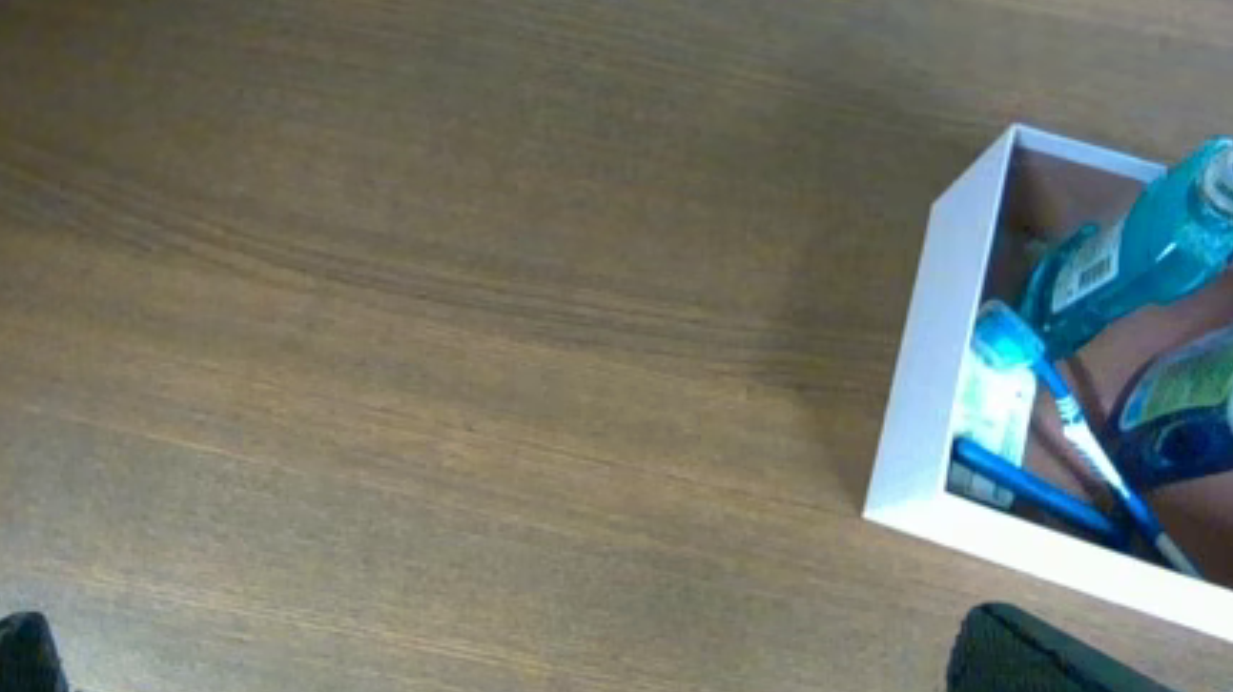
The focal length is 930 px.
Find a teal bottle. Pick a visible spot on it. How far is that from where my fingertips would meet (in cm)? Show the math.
Where the fingertips would meet: at (516, 660), depth ~ 9.5 cm
Teal bottle: at (1131, 261), depth ~ 41.2 cm
Ahead = object depth - fingertip depth = 41.2 - 9.5 = 31.7 cm
Right of the fingertips ~ 27.2 cm
Down from the fingertips ~ -6.5 cm
Straight-line distance = sqrt(ahead**2 + right**2 + down**2) = sqrt(31.7**2 + 27.2**2 + (-6.5)**2) = 42.3 cm
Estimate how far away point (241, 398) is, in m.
0.502
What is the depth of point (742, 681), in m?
0.456
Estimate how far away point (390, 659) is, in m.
0.460
